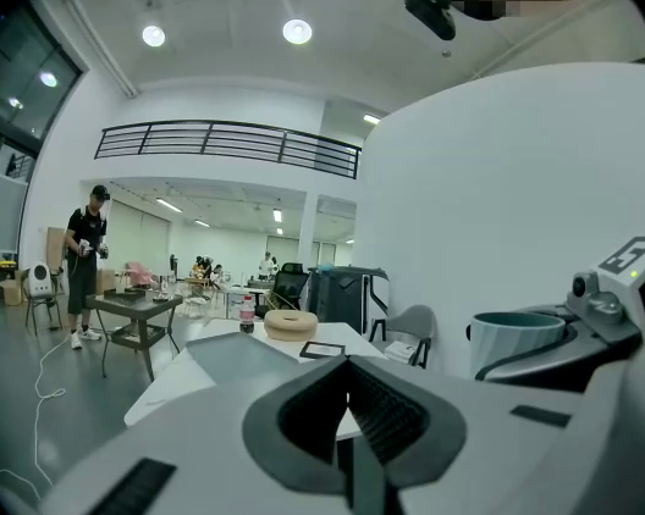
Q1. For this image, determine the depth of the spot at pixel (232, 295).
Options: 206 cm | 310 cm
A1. 310 cm

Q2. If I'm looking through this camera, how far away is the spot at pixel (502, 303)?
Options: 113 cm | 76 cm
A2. 76 cm

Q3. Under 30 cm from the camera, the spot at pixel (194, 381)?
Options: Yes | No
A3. No

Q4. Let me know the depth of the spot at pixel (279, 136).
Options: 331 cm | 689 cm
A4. 331 cm

